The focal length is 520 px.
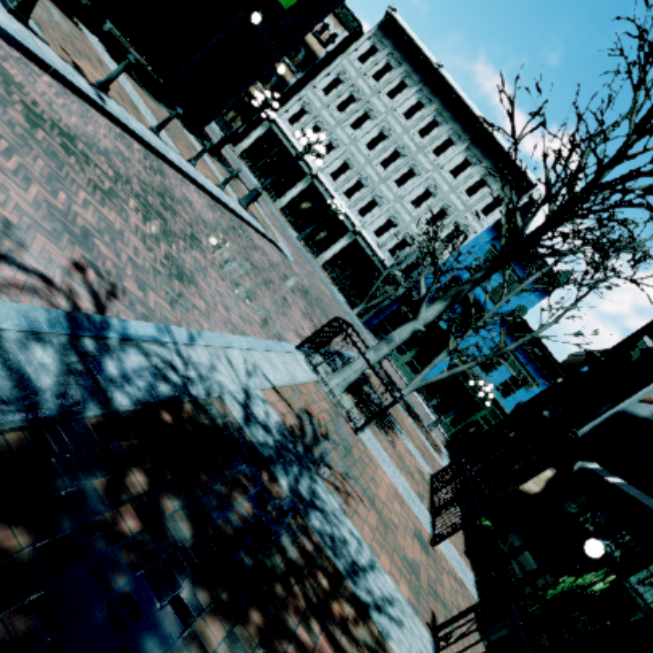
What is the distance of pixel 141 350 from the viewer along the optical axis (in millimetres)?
4373

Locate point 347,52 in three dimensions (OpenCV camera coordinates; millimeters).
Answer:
(1261, -18132, 36244)

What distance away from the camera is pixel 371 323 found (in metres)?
34.0

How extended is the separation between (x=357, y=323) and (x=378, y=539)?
80.4 ft

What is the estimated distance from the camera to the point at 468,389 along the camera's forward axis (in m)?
33.6

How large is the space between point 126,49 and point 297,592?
1574 centimetres

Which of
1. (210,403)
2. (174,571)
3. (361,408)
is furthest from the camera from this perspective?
(361,408)

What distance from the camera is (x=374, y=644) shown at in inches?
179

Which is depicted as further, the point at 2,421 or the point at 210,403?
the point at 210,403

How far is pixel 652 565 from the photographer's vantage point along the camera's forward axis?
8.55 metres

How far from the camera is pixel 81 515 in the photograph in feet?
8.45

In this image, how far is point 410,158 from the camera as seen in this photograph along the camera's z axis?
3489 centimetres

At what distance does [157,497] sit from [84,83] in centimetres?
894

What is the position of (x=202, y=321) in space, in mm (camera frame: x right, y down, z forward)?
(-1662, -42, 6783)

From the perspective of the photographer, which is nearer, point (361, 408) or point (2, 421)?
point (2, 421)

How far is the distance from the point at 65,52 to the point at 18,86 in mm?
3974

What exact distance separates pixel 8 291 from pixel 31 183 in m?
2.03

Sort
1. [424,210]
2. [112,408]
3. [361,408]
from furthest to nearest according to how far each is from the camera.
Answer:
[424,210]
[361,408]
[112,408]

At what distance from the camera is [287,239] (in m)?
28.4

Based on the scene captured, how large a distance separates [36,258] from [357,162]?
33321 millimetres

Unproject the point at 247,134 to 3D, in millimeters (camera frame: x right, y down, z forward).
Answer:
(-6117, -14342, 40133)

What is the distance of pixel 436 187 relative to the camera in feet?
113

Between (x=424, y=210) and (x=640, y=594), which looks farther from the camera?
(x=424, y=210)
